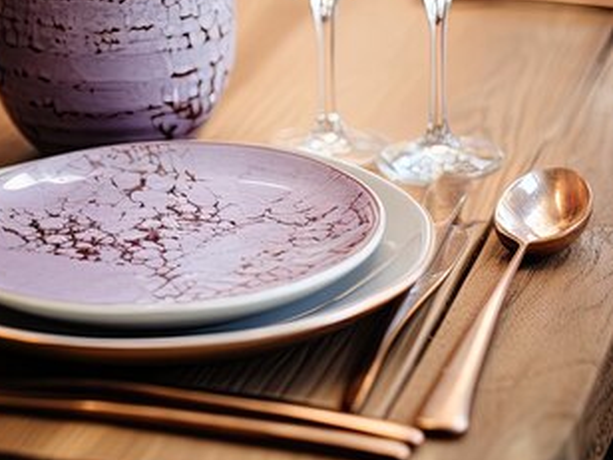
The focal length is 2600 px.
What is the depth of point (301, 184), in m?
1.238
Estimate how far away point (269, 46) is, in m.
1.600
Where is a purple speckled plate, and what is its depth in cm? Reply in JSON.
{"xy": [158, 233], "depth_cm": 120.7}
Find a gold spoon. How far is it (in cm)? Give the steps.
Location: (522, 231)
Endpoints: (432, 431), (566, 168)
Apparent size = √((566 − 432)² + (431 − 168)²) = 295 px
Physical size ≈ 14.1 cm
Depth = focal length × physical size ÷ apparent size = 2600 × 14.1 ÷ 295 = 124.3 cm
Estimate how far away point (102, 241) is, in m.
1.197
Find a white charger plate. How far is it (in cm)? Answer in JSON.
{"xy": [170, 343], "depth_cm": 109.5}
